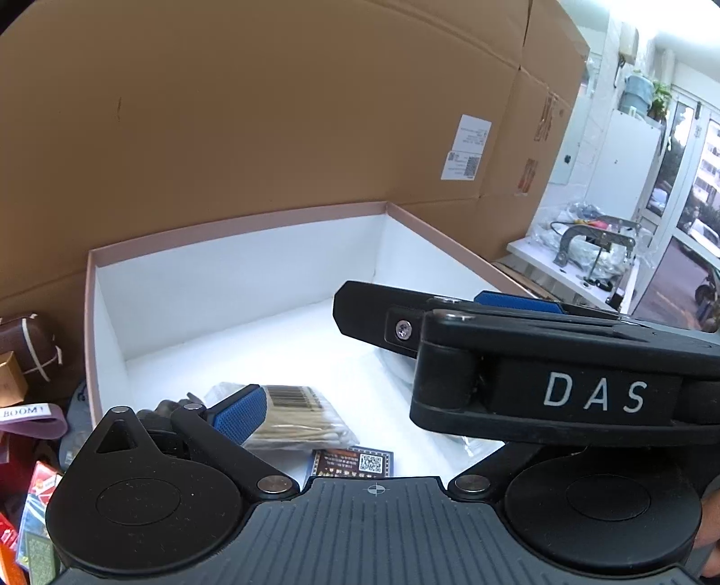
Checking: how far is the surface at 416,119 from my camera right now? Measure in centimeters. 31.8
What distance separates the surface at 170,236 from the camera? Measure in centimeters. 22.4
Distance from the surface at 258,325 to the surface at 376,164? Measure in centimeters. 20.6
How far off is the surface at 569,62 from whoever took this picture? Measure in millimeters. 435
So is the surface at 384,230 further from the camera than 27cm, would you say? yes
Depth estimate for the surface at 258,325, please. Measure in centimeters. 33.5
